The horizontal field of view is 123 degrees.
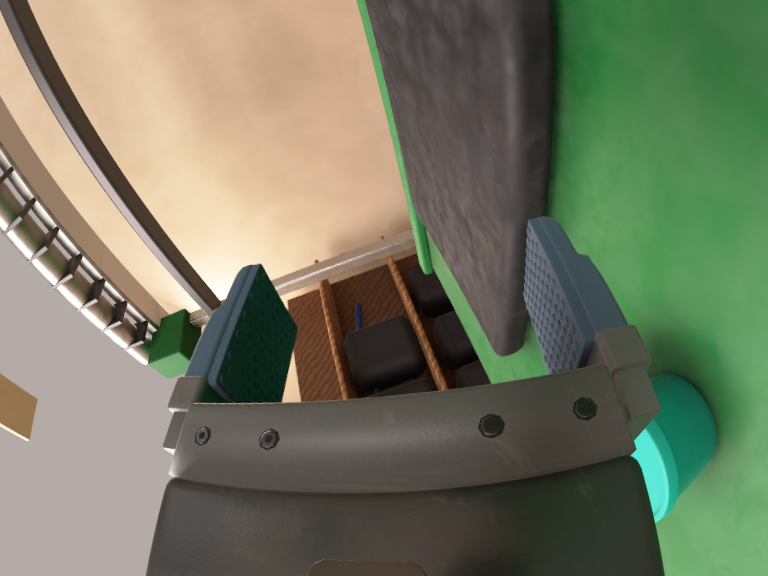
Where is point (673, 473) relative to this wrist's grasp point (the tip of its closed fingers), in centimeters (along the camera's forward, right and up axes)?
(0.6, 15.9, -10.8)

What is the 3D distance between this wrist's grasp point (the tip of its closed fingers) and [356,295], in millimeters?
1972

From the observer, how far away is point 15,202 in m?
0.58

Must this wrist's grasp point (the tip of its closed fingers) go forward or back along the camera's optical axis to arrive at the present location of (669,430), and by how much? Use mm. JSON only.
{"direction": "forward", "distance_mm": 21}

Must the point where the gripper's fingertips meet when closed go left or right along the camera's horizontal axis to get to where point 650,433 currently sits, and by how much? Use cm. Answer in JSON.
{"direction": "right", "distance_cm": 14.6}

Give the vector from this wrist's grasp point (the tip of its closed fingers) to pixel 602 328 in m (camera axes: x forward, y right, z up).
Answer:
(-0.058, 0.046, -0.012)

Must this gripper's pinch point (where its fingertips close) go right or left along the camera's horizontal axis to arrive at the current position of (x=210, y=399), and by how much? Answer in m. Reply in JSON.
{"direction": "left", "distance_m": 0.054}

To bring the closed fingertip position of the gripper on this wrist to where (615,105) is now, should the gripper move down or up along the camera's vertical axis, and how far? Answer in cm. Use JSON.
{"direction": "up", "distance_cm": 10.9}

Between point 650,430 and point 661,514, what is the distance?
0.204 feet

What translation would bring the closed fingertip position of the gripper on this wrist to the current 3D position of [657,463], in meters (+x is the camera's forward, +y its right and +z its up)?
(0.017, 0.154, -0.105)

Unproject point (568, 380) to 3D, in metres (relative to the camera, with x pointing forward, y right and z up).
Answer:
(0.060, 0.035, -0.018)

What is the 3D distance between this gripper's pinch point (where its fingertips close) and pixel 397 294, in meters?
1.91

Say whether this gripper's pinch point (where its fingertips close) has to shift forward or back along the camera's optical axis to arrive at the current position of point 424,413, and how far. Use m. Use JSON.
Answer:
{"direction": "back", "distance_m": 0.068}

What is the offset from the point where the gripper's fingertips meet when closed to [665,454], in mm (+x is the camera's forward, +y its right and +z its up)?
(11, 153, -97)

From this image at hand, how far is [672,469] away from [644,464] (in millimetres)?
25

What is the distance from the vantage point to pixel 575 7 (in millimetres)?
152

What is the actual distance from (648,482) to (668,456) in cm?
3.3

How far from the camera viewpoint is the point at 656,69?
123 mm

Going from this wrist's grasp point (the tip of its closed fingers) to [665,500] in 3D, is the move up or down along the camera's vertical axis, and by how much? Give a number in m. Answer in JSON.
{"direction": "down", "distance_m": 0.128}

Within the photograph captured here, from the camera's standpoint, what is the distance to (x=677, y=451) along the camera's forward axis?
0.14m
